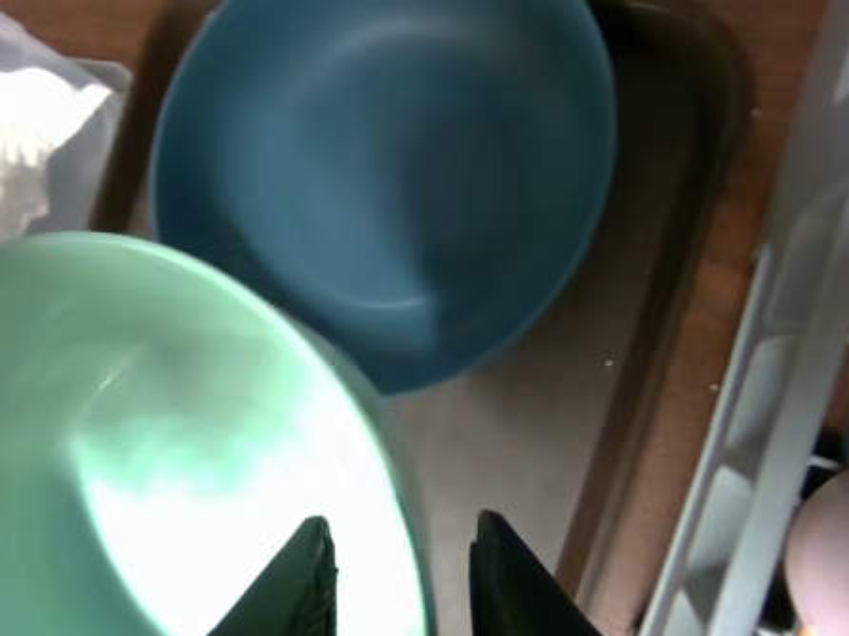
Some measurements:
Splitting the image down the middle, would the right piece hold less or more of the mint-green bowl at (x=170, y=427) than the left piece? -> Less
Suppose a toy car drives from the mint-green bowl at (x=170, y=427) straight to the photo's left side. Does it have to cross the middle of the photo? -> No
